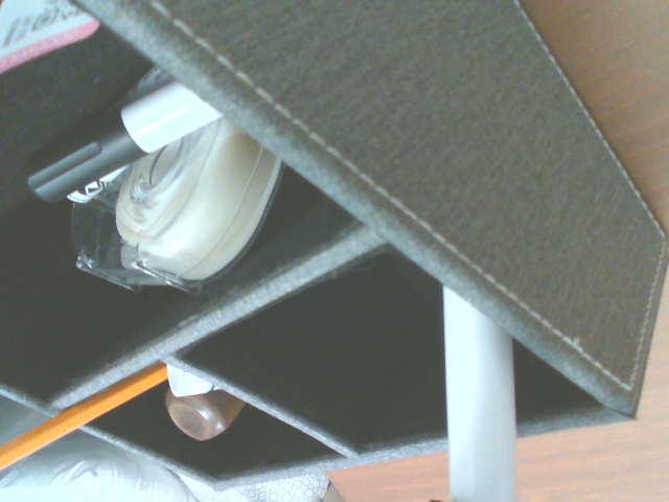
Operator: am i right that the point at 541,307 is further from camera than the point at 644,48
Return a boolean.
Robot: false
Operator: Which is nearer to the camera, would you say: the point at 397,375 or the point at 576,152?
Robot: the point at 576,152
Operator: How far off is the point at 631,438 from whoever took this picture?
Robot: roughly 22.4 centimeters
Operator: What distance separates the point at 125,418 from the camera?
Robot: roughly 25.7 centimeters
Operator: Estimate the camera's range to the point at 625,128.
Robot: roughly 17.0 centimeters
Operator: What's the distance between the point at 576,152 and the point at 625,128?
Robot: roughly 2.9 centimeters
